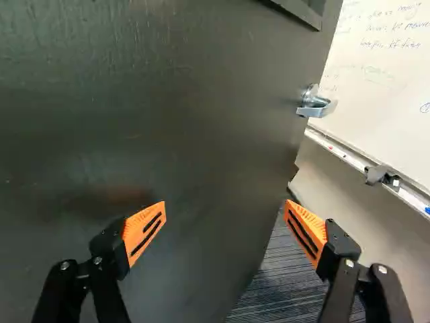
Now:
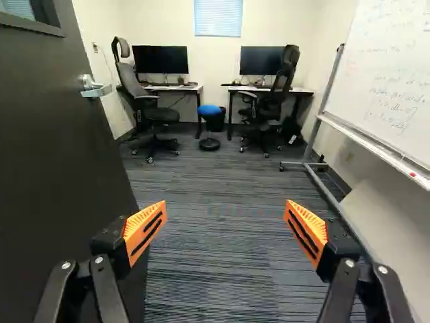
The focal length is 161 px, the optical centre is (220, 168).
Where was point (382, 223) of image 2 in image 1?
[318, 192]
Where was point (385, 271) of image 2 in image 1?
on the gripper
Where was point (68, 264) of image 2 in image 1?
on the gripper
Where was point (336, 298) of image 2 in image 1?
on the gripper
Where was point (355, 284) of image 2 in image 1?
on the gripper
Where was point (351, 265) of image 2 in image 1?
on the gripper
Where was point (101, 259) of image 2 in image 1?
on the gripper
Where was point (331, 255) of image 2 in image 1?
on the gripper
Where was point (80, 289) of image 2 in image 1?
on the gripper
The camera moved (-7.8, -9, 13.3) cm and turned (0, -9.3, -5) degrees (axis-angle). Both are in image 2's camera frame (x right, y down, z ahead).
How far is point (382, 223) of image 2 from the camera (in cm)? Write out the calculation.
Match in image 1: (318, 192)
Lens distortion: too large to triangulate
Depth by eye ≈ 101.7 cm
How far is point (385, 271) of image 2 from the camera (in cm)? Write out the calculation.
Match in image 1: it moves with the camera, so can't triangulate
Depth by eye ≈ 9.5 cm
